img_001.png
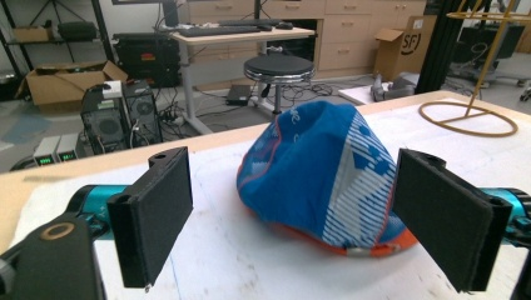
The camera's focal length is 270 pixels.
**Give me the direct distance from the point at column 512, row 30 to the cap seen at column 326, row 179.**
about 399 centimetres

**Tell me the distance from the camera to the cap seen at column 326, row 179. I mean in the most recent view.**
about 22 centimetres

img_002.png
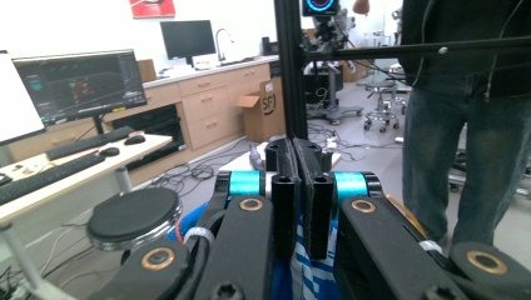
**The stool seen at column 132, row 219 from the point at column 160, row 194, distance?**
about 16 centimetres

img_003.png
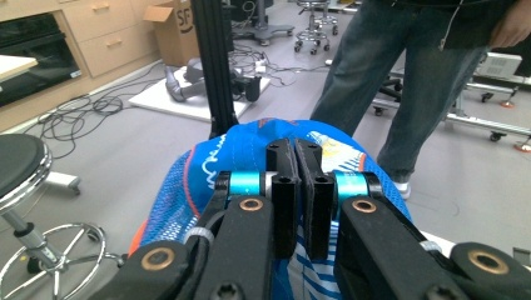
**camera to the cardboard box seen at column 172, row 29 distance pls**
about 233 centimetres

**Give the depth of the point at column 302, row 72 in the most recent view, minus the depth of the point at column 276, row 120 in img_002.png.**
-60 centimetres

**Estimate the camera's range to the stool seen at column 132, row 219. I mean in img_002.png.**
about 92 centimetres

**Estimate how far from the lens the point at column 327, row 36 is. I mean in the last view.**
about 292 centimetres

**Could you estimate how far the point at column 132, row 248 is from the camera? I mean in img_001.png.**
about 7 centimetres

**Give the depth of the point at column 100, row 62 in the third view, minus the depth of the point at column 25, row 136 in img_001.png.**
51 centimetres

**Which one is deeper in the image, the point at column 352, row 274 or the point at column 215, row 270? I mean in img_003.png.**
the point at column 352, row 274

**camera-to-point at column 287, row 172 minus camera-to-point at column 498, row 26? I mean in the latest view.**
about -60 centimetres

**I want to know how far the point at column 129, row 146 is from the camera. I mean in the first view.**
about 142 centimetres

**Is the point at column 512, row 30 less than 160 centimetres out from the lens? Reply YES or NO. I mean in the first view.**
NO

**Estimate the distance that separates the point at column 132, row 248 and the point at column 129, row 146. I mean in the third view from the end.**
about 152 centimetres

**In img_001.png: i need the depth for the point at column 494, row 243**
about 6 centimetres

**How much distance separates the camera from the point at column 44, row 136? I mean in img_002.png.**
about 181 centimetres

